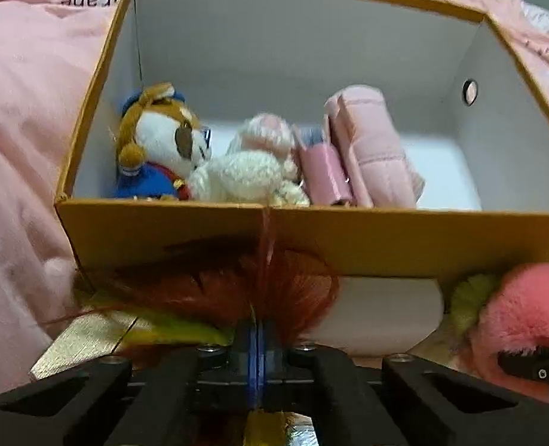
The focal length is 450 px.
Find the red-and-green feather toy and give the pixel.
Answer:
[257, 295]

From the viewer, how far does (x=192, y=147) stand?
0.876 ft

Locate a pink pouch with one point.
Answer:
(371, 145)

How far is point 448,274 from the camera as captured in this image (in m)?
0.249

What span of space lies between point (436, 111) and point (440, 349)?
0.815ft

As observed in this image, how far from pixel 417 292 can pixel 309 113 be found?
0.200m

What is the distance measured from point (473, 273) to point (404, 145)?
0.524 feet

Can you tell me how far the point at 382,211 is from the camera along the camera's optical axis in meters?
0.191

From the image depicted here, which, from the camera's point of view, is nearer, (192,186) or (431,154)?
(192,186)

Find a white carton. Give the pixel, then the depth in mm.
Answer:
(377,319), 235 mm

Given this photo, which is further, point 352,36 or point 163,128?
point 352,36

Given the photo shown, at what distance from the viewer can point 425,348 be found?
0.260 metres

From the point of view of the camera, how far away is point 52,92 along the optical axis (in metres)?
0.245

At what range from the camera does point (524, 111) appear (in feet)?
0.952

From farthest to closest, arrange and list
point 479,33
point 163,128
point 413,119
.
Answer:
point 413,119
point 479,33
point 163,128

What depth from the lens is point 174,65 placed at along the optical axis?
360mm

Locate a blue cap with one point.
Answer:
[129,103]

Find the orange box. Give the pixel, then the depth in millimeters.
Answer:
(335, 241), 208 millimeters

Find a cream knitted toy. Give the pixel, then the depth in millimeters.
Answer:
[251,175], 237 millimeters

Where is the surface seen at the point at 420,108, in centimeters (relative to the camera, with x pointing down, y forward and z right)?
(-11.1, 40.7, 14.2)

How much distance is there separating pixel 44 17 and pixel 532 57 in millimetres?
870

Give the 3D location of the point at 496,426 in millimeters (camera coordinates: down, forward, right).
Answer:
(34, 62, 37)

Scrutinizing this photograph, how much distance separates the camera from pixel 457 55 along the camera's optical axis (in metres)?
0.361
